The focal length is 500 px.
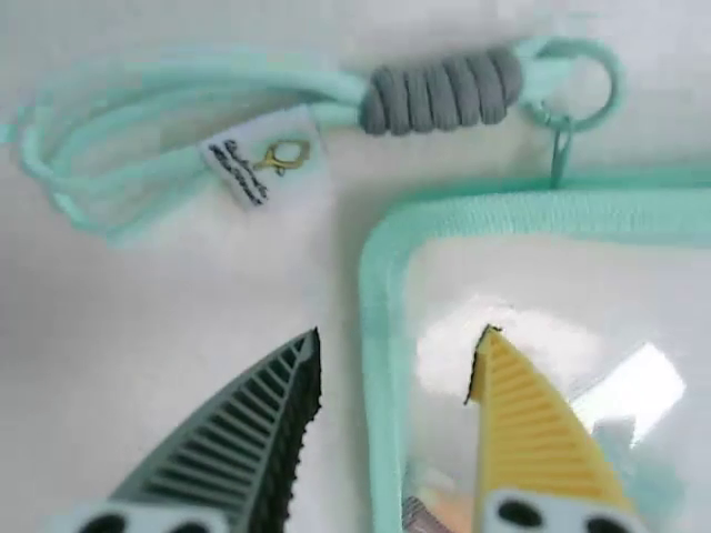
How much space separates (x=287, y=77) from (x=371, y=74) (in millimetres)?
23

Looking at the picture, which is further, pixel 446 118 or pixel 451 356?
pixel 451 356

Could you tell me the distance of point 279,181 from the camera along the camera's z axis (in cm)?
14.7

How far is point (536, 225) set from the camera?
15.0cm

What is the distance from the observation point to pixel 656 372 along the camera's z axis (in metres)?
0.177

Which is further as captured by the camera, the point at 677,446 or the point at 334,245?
the point at 677,446

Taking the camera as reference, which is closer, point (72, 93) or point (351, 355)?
point (72, 93)

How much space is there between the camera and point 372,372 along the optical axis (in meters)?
0.170

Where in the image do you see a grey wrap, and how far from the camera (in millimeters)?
(444, 91), 136 millimeters

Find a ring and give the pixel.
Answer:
[578,83]

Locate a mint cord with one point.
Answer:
[169,168]

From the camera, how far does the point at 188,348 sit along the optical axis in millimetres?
164

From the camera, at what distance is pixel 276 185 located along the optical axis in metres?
0.147

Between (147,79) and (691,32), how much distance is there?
145 millimetres

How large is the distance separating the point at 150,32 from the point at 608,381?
180 mm

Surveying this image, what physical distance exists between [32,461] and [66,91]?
0.429 ft

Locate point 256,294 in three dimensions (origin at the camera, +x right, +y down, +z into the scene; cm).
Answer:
(-3.2, 0.9, 15.8)

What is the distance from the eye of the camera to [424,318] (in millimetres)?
164

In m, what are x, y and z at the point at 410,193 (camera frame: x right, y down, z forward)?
(0.016, -0.022, 0.148)

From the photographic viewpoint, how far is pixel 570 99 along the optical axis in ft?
0.457
